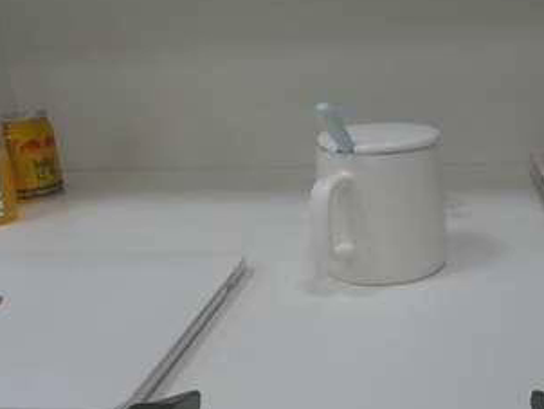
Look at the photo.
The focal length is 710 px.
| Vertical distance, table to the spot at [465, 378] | 0.0 centimetres |
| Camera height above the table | 18.4 centimetres |
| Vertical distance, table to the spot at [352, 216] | 4.6 centimetres |
